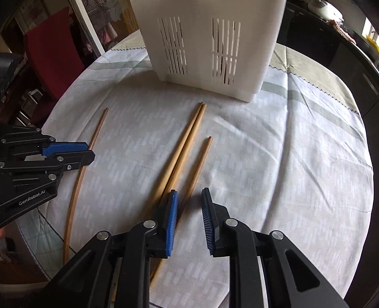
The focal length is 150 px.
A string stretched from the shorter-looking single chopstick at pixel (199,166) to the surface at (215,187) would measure 0.9 inches.
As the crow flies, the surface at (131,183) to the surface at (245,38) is 6.5 inches.
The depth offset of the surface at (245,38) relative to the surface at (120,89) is -4.1 inches.
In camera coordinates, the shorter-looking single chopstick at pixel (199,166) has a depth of 5.4 inches.
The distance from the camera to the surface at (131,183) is 5.4 inches.
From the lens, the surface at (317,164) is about 5.0 inches away.
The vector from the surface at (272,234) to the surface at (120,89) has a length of 9.4 inches.
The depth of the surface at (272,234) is 2.5 inches.
